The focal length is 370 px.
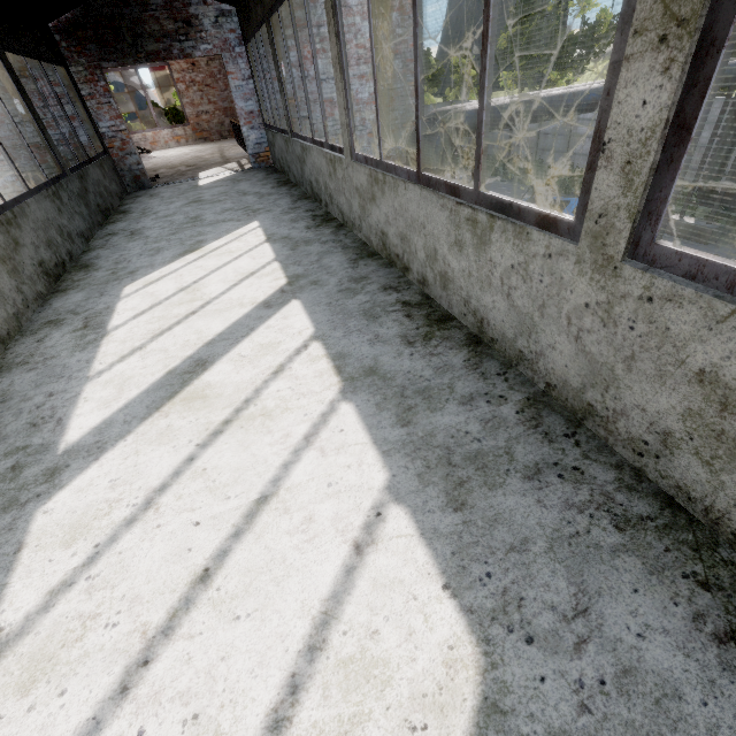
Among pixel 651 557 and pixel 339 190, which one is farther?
pixel 339 190

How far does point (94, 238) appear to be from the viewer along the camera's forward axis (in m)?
5.64

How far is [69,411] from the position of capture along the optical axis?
235cm

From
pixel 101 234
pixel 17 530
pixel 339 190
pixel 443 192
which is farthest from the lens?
pixel 101 234

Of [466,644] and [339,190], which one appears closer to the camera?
[466,644]

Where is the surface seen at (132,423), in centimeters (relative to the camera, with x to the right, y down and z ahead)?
(-140, 33, 218)

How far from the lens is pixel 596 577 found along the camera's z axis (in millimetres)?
1276

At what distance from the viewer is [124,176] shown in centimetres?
841

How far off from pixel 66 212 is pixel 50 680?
5.87 m

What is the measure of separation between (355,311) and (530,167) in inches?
1101

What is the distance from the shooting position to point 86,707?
1.15 meters

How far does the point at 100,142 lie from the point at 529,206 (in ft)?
31.7

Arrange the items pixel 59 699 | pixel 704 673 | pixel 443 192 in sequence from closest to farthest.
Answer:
pixel 704 673 < pixel 59 699 < pixel 443 192

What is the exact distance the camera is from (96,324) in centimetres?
328

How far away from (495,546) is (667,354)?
936 mm

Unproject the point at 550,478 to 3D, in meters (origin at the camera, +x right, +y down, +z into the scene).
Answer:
(0.79, 0.48, 1.59)

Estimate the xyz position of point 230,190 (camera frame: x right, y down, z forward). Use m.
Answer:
(-2.77, -3.58, 7.41)

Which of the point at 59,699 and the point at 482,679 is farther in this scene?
the point at 59,699

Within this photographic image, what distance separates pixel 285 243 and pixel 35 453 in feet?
10.6

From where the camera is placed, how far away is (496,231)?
199 cm

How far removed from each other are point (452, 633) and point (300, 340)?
6.51ft

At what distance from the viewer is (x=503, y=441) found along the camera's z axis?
1779mm

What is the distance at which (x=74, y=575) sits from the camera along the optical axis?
1.49 metres
